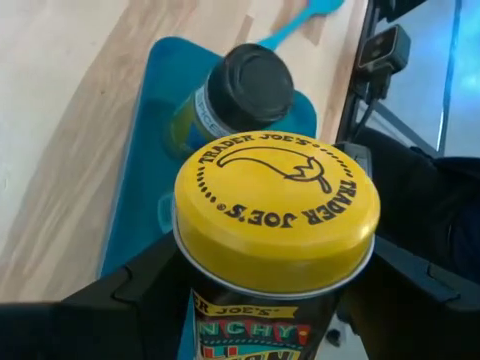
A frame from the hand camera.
Which statement about distance from the camera is true: the black lid at (251, 89) is nearer or the yellow lid at (278, 199) is nearer?
A: the yellow lid is nearer
B: the black lid is nearer
A
Rebuilding this photo as paper cutout layers, should the yellow lid at (278, 199) be placed in front of the black lid at (251, 89)?
A: no
B: yes
B
Tearing strips off a print of this image starting at its top, which of the yellow lid at (278, 199) or the black lid at (251, 89) is torn away first?
A: the black lid
B: the yellow lid
A
